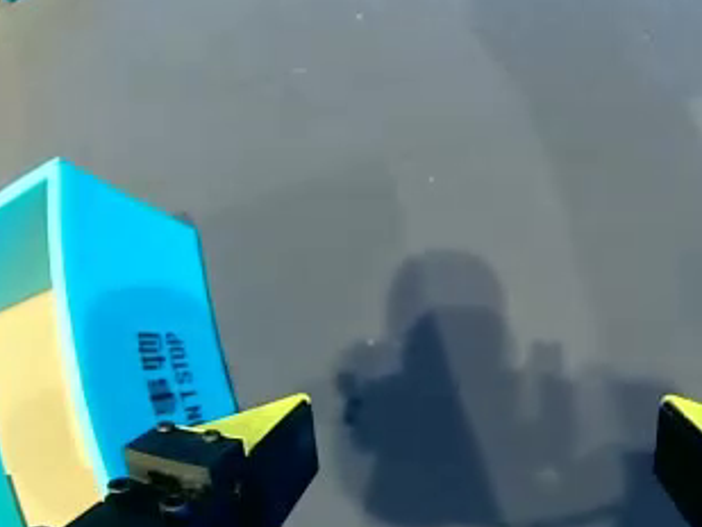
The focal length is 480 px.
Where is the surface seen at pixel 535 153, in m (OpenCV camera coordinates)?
(0.119, -0.072, 0.292)

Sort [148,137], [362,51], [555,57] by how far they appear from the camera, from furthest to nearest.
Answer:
1. [148,137]
2. [362,51]
3. [555,57]

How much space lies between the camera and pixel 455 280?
29.1cm

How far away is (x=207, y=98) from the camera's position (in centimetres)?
35.2

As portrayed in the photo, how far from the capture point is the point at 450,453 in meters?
0.28

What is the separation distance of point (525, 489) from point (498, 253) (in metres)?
0.15

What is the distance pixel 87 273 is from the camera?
206 mm

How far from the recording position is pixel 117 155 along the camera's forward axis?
0.36 meters

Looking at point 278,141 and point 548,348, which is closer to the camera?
point 548,348

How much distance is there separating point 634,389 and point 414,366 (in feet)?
0.46

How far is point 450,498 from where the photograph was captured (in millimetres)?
272

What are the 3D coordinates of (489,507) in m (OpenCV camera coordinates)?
(0.077, 0.155, 0.266)

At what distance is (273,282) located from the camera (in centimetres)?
31.6

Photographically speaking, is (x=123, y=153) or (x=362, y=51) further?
(x=123, y=153)

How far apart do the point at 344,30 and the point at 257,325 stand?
0.22m

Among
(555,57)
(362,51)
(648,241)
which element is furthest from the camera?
(362,51)

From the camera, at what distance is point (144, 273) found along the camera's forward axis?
0.26 metres

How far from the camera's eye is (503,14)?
0.31 meters

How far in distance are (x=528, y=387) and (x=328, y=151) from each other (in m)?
0.20

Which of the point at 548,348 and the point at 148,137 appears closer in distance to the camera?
the point at 548,348

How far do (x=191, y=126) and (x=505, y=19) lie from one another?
0.828 feet

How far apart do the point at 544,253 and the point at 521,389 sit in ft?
0.28

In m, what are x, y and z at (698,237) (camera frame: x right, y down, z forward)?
(0.228, -0.014, 0.259)
